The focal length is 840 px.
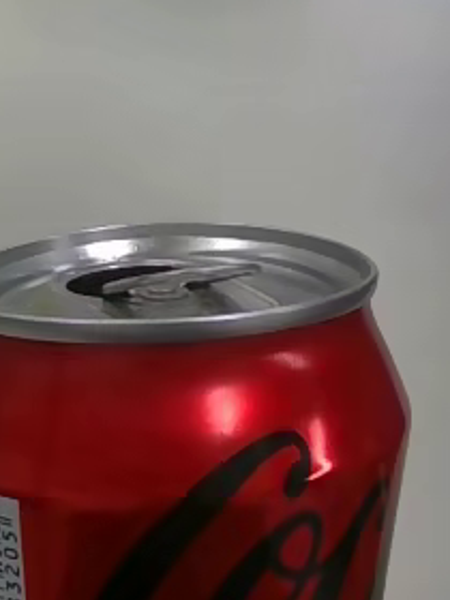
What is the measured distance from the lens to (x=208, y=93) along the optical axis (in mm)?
402

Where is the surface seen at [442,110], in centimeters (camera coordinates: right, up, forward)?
(10.5, 9.1, 42.0)

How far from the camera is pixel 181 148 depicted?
14.57 inches

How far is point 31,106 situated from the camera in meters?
0.376

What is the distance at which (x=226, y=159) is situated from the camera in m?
0.370

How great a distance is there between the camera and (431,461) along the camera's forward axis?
27.6cm

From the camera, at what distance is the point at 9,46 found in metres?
0.405

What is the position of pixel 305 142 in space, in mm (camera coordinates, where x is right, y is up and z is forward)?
(36, 70, 387)

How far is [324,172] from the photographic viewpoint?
37.4 centimetres

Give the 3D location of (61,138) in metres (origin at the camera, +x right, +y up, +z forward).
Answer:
(-0.071, 0.069, 0.364)

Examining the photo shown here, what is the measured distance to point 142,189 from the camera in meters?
0.348

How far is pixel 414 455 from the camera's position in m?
0.277
